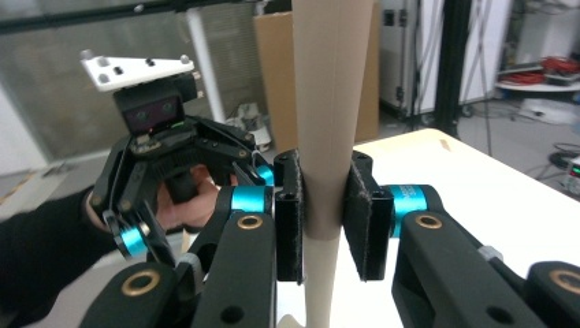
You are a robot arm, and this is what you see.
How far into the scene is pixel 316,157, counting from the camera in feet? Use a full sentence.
Pixel 316,157 is at a depth of 0.3 ft.
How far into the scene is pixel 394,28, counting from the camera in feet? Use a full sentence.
Pixel 394,28 is at a depth of 6.8 ft.
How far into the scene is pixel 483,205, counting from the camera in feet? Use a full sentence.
Pixel 483,205 is at a depth of 1.4 ft.
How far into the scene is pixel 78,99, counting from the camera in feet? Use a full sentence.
Pixel 78,99 is at a depth of 7.5 ft.
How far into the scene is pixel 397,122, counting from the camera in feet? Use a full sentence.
Pixel 397,122 is at a depth of 7.5 ft.
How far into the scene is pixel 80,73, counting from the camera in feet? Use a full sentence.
Pixel 80,73 is at a depth of 7.3 ft.
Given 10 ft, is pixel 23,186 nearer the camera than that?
Yep
